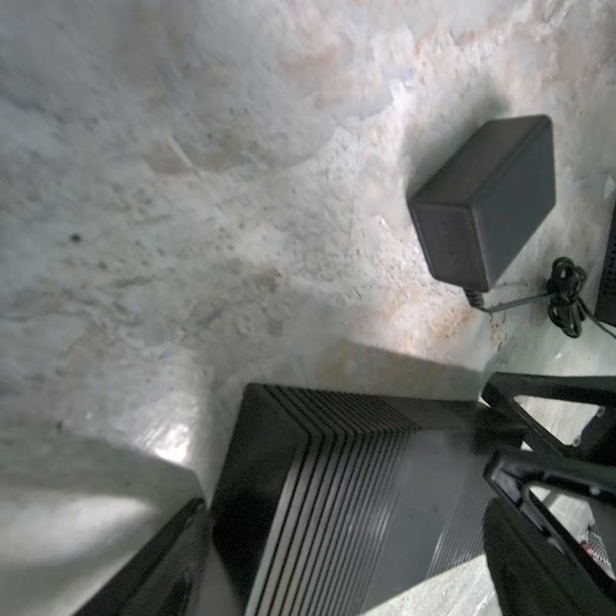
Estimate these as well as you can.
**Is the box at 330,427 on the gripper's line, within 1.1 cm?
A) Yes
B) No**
B

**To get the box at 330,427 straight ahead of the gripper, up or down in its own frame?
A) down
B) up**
B

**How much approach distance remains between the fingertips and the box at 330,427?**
0.005 m

